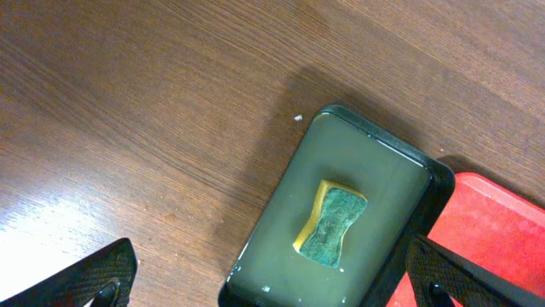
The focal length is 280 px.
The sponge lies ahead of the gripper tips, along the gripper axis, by 7.6 inches.
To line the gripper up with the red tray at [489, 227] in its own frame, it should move 11.5 inches right and 7.1 inches down.
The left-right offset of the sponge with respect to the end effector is 3.0 inches right.
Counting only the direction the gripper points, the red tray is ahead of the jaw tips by 8.6 inches.
